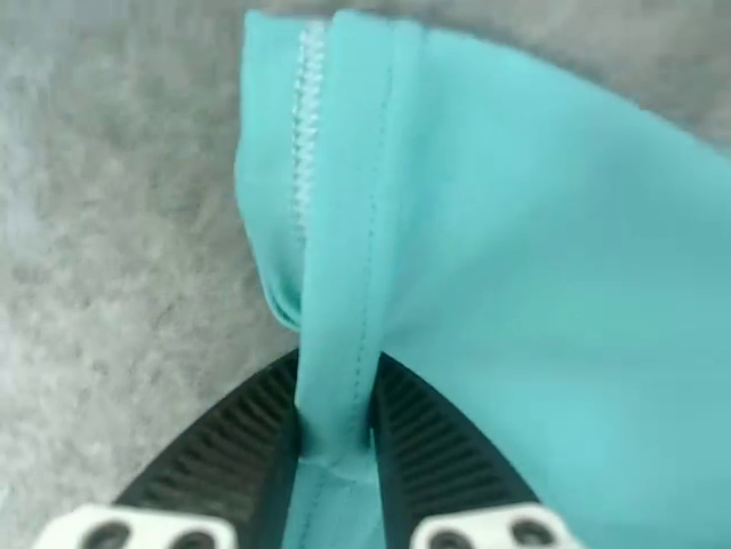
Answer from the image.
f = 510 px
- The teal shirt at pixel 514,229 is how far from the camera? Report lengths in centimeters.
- I'd estimate 12.4 cm.
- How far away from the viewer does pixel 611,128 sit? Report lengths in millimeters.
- 117 mm, roughly.
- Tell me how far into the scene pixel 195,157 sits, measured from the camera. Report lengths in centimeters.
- About 12.6 cm.
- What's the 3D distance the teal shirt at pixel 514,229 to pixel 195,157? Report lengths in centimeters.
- 7.9 cm or so.
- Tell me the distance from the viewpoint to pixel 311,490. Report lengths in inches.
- Around 5.1 in.
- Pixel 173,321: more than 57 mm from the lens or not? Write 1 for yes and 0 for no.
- 1
